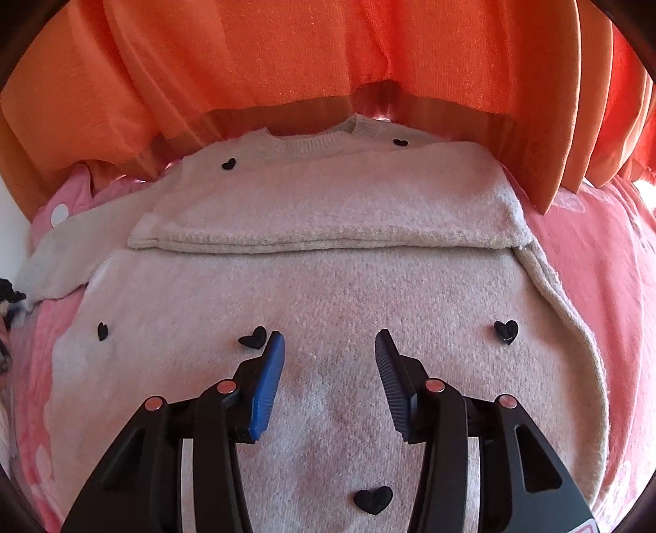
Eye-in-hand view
How far into the scene is the point at [261, 141], counting from the camera? -> I'd estimate 31.7 cm.
Depth comparison between the point at [408, 221] and the point at [360, 359]: which is farther? -> The point at [408, 221], I'd say.
Please report the distance between the lens and the point at [416, 257]. -> It's about 18.4 cm away.
depth from camera for the point at [237, 86] -> 25.4 cm.
The point at [486, 301]: more than 40 cm from the lens or not? -> no
From this vantage point, how far off is the point at [290, 165]? -> Roughly 28.8 cm from the viewpoint.
